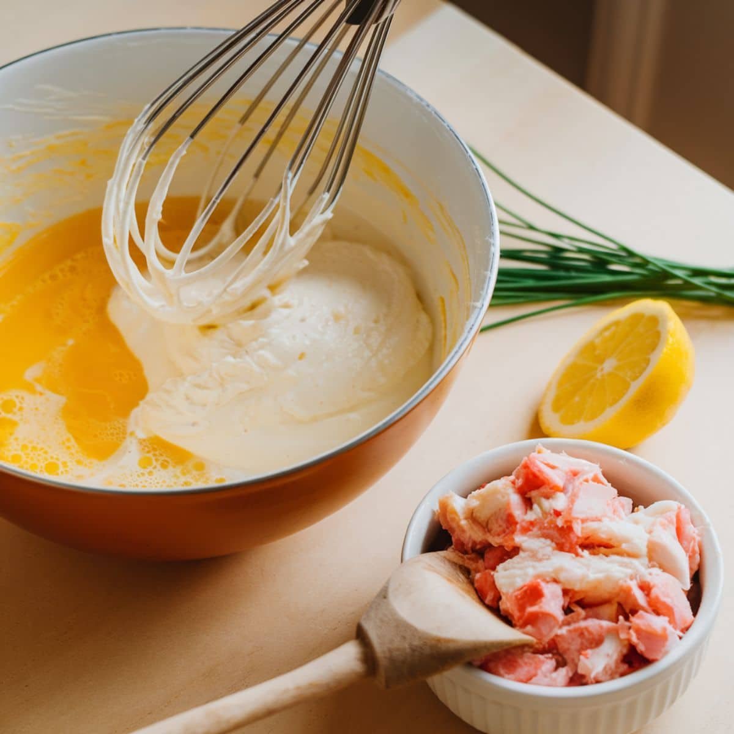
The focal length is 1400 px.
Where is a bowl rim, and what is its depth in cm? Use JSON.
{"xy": [608, 686], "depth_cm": 36.5}
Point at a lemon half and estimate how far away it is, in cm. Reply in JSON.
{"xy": [621, 377], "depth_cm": 45.8}
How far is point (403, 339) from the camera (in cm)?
47.4
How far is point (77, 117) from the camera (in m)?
0.507
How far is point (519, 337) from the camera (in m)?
0.507
